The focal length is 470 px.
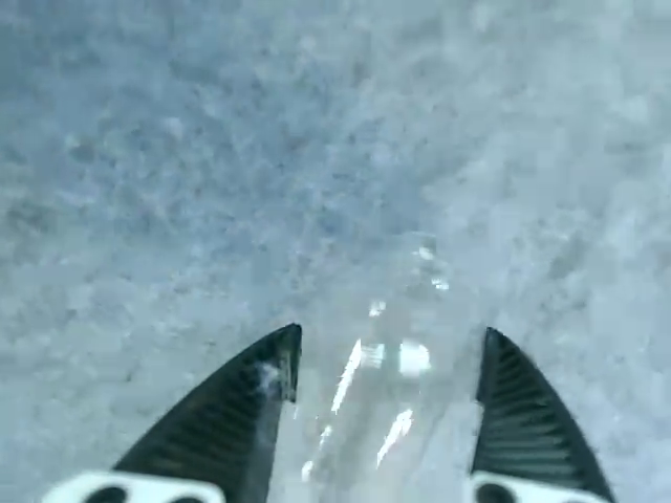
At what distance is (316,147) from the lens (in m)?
0.125

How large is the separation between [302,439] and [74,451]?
0.081 m

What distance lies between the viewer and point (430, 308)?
14.3 cm

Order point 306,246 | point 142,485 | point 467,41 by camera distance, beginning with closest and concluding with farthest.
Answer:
point 142,485 → point 467,41 → point 306,246

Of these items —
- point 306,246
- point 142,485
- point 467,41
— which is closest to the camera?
point 142,485

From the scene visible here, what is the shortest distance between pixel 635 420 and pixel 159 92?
0.584ft

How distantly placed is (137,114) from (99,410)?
0.101 metres

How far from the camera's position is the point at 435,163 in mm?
126

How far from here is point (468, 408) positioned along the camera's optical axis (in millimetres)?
156

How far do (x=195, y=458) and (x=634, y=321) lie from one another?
13.1cm

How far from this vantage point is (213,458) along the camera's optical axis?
0.272 ft

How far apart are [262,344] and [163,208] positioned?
0.050 meters

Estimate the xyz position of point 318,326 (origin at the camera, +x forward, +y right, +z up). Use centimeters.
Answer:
(14.6, -0.9, -2.3)

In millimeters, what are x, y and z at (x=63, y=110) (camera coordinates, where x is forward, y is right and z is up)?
(121, -72, 36)

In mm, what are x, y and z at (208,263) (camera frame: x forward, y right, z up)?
(138, -41, -3)

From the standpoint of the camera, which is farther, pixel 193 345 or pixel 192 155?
pixel 193 345

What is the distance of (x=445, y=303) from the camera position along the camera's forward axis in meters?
0.143

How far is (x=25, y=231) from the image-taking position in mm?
134

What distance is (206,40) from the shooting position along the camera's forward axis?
11.4 centimetres

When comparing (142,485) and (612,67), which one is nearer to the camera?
(142,485)

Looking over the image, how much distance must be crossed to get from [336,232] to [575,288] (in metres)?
0.073

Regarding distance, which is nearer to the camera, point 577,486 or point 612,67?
point 577,486

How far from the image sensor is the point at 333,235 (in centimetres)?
13.4
